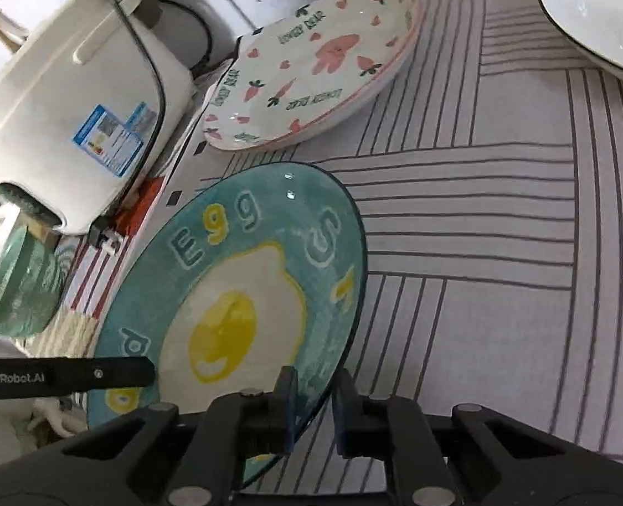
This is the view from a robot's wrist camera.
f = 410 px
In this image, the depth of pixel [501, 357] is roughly 5.6 in.
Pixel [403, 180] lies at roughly 8.5 in from the camera.
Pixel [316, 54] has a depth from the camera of 13.3 in.
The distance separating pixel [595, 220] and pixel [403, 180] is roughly 4.1 in.
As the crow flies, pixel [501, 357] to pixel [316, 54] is 11.8 in.
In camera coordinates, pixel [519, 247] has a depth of 6.3 in.
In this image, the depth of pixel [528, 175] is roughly 6.8 in.
